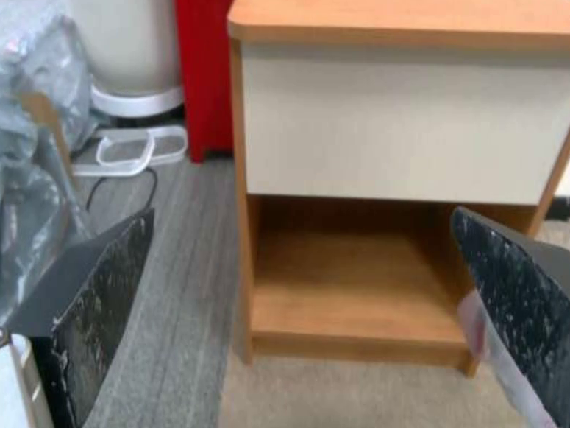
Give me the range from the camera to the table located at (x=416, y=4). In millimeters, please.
384 millimeters.
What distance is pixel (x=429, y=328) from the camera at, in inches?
23.5 inches.
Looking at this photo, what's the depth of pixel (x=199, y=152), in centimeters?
98.2 centimeters.
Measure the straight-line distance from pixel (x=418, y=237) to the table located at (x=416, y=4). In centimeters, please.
42.2 centimeters.
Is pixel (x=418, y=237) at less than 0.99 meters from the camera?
Yep.
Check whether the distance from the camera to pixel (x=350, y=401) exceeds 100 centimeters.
Nope.
